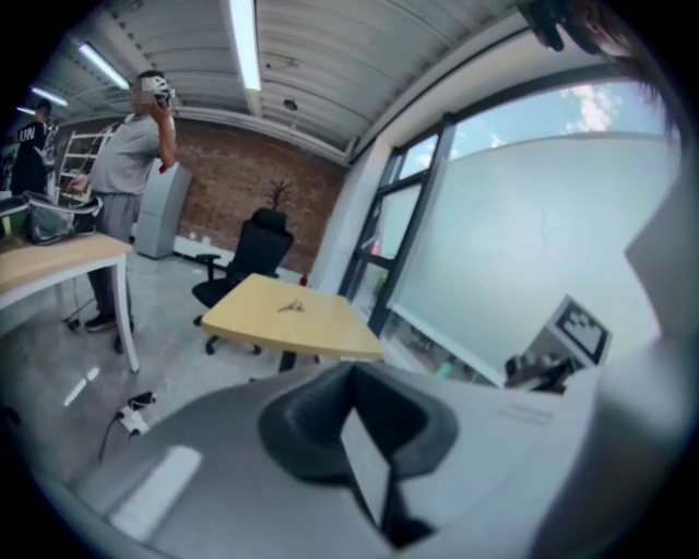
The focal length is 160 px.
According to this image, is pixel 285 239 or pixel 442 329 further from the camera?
pixel 285 239

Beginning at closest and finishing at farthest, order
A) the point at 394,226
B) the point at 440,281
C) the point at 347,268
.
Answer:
1. the point at 440,281
2. the point at 394,226
3. the point at 347,268

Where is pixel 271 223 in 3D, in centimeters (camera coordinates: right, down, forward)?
(-71.4, -50.1, 134.4)

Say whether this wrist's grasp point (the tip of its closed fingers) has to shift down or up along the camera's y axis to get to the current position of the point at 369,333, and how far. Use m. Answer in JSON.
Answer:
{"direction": "down", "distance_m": 0.188}

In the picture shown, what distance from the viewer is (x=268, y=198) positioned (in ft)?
8.493

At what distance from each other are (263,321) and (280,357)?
3.361 ft

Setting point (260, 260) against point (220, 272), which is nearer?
point (260, 260)

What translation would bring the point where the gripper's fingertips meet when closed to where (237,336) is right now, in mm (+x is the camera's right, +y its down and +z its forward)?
(-333, 112, 292)

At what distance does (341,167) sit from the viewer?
2.847 metres

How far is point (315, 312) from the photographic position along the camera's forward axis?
0.716 meters

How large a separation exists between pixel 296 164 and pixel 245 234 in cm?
210.4

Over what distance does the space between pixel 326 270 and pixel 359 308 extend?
0.648 metres

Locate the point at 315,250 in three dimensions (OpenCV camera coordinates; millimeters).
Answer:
(-704, -559, 3124)

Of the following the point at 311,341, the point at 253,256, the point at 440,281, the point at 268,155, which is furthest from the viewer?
the point at 268,155

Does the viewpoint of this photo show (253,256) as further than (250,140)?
No

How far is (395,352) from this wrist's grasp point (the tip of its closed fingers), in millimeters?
1289

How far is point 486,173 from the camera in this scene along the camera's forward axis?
2.536 ft

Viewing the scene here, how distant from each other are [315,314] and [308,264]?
258.5 cm

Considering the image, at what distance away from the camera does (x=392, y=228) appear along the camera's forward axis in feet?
5.679

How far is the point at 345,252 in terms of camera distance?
2.077m

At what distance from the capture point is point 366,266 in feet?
7.119

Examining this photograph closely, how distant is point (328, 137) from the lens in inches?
97.20

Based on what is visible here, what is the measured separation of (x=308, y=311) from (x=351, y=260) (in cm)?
148.0

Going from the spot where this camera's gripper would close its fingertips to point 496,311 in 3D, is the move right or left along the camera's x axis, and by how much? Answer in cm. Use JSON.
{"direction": "right", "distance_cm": 68.0}

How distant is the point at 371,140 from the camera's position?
6.706 ft

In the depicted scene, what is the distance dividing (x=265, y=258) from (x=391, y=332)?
1.280 meters

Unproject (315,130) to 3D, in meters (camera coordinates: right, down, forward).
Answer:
(-0.658, -2.707, 2.348)
